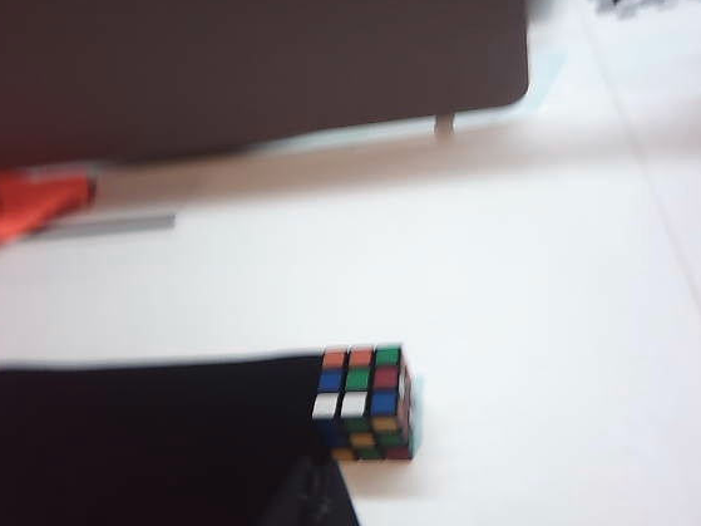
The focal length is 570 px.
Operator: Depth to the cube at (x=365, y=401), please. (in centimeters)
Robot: roughly 36.5 centimeters
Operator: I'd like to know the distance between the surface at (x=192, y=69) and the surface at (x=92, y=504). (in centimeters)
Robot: roughly 46.9 centimeters
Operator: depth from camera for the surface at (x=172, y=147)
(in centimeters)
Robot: roughly 76.3 centimeters
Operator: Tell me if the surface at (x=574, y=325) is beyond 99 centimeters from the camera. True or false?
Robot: false
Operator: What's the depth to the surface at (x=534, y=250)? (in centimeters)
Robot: roughly 50.9 centimeters
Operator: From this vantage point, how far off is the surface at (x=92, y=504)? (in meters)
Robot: roughly 0.422 meters
